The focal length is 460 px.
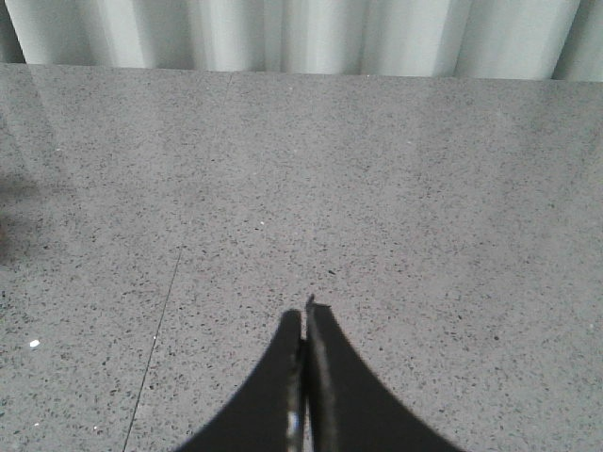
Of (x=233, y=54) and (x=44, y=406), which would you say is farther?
(x=233, y=54)

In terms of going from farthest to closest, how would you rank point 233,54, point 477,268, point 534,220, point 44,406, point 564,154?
point 233,54 → point 564,154 → point 534,220 → point 477,268 → point 44,406

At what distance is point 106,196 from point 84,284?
10.6cm

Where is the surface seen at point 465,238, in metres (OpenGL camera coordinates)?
(0.145, -0.020, -0.403)

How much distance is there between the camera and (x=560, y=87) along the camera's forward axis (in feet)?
2.06

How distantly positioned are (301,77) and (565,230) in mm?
374

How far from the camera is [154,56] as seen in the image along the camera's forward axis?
0.63m

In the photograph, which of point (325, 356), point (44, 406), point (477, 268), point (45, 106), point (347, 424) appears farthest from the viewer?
point (45, 106)

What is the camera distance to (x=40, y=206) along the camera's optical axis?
0.42m

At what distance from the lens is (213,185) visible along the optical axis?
17.63 inches

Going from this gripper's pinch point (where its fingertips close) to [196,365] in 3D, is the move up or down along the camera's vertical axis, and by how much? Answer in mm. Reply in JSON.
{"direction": "down", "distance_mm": 67}

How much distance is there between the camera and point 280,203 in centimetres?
43.0

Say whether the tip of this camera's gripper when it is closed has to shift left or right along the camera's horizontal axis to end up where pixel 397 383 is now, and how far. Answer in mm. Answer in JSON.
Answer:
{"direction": "right", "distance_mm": 60}

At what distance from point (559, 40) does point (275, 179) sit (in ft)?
1.50

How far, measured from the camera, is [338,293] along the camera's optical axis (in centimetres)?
35.3

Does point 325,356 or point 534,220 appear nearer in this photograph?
point 325,356

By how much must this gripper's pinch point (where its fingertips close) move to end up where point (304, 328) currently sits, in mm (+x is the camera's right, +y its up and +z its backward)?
(0, -24, -113)

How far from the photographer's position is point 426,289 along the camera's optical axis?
35.8 cm

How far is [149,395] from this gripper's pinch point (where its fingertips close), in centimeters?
21.3

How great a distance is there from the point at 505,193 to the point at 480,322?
166 mm

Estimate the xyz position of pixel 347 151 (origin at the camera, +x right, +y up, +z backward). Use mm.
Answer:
(52, 69, -500)

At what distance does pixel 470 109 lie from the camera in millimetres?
576

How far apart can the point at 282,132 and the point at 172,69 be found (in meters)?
0.22

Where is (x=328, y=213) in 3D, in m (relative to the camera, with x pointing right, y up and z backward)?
(0.027, 0.002, -0.422)

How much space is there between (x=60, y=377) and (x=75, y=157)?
25.2cm

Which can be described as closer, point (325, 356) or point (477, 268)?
point (325, 356)

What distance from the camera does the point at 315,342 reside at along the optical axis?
93 mm
